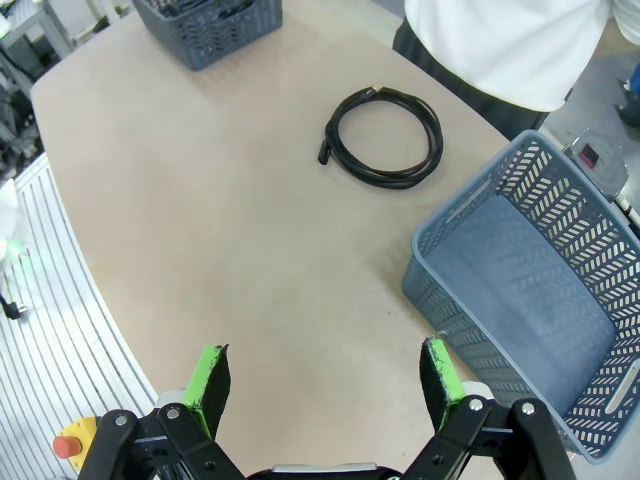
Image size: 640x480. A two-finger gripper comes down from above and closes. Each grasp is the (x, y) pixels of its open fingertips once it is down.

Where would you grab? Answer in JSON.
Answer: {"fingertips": [[421, 143], [447, 149]]}

